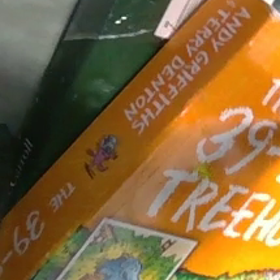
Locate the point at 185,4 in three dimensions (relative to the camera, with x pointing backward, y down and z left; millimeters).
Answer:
(-140, -35, -12)

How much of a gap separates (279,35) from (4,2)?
0.066m

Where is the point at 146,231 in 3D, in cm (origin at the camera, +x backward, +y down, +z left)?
(-15.1, 2.3, -0.2)

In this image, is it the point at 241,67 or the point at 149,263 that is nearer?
the point at 241,67

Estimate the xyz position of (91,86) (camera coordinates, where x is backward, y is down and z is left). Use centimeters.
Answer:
(-14.3, -1.4, 1.2)

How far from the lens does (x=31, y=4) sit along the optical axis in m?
0.136

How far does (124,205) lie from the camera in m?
0.142

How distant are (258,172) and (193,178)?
0.071ft

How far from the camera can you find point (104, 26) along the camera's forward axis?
0.135 metres

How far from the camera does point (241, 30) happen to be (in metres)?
0.132

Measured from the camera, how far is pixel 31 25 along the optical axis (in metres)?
0.139

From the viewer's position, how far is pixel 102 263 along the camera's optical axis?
0.151 metres

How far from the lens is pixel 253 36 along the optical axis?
0.427 feet

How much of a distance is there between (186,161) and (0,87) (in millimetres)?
51

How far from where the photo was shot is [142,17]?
0.138m

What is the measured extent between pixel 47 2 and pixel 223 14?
4.3 centimetres

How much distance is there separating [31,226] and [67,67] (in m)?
0.041

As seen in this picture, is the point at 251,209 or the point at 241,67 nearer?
the point at 241,67

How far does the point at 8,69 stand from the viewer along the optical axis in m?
0.144
